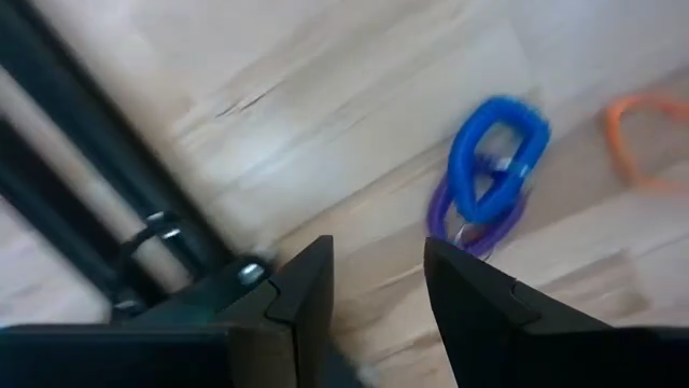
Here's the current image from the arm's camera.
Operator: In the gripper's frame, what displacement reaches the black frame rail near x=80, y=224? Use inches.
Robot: 5.9 in to the left; 0.8 in down; 2.7 in forward
